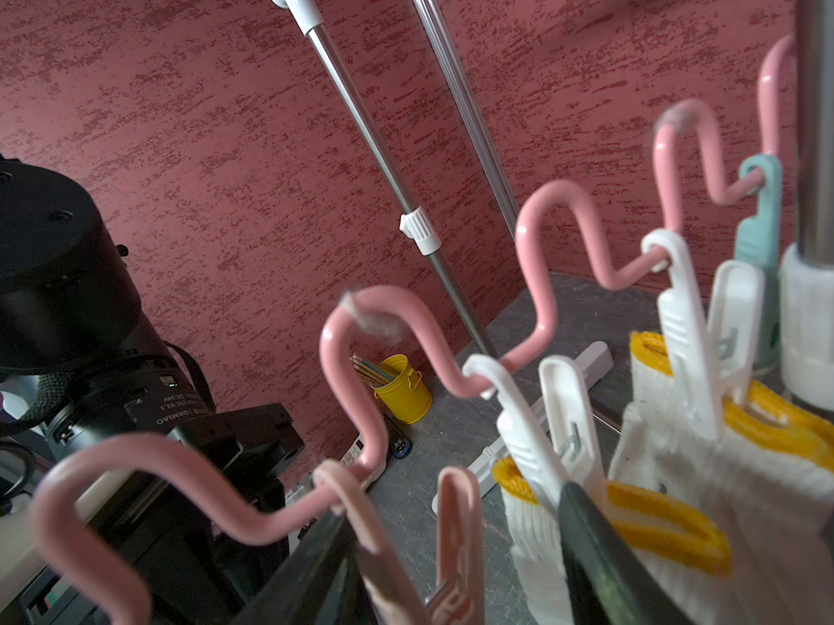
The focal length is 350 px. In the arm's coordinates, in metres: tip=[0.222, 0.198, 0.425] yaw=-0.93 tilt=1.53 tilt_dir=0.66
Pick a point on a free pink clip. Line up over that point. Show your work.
Free pink clip: at (454, 540)
Where the gripper would land: (462, 506)
Gap right in the picture ≈ -0.006 m
Gap up in the picture ≈ -0.003 m
Picture right, in the arm's axes = (cos(yaw), sin(yaw)) = (cos(-0.93), sin(-0.93)) = (0.598, -0.802)
Picture up, in the arm's axes = (-sin(yaw), cos(yaw)) = (0.802, 0.598)
Move = gap right × picture right + gap up × picture up = -0.006 × (0.598, -0.802) + (-0.003) × (0.802, 0.598) = (-0.006, 0.003) m
New position = tip + move = (0.222, 0.198) + (-0.006, 0.003) = (0.216, 0.201) m
Length of the move = √((-0.006)² + 0.003²) = 0.007 m
Lined up to begin with (within 0.02 m)? 0.007 < 0.02, so yes
